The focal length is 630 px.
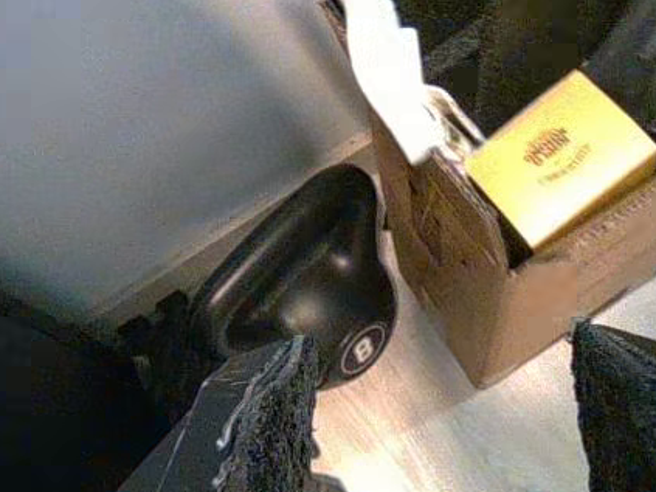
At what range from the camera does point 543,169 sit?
1.220 feet

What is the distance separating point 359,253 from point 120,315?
14.88 inches

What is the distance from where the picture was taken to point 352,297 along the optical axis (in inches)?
24.40

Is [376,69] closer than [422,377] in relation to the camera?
Yes

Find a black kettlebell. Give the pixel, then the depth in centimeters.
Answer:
[301, 284], 60.0 centimeters

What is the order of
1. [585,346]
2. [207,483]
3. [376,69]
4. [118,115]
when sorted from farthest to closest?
[118,115]
[376,69]
[585,346]
[207,483]

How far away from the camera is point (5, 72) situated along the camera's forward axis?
1.630 ft

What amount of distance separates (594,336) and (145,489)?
70mm

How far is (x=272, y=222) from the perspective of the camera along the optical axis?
567 millimetres

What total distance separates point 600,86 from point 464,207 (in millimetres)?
199

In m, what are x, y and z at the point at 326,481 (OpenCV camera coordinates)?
(-0.002, 0.254, 0.665)

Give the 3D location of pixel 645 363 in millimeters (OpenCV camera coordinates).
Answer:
(42, 15, 79)

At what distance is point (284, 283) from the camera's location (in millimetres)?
595

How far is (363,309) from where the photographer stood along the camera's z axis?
632 mm

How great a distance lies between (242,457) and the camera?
71 mm

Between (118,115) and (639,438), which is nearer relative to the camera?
(639,438)

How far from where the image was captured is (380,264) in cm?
63.3

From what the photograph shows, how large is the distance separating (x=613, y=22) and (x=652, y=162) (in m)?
0.12
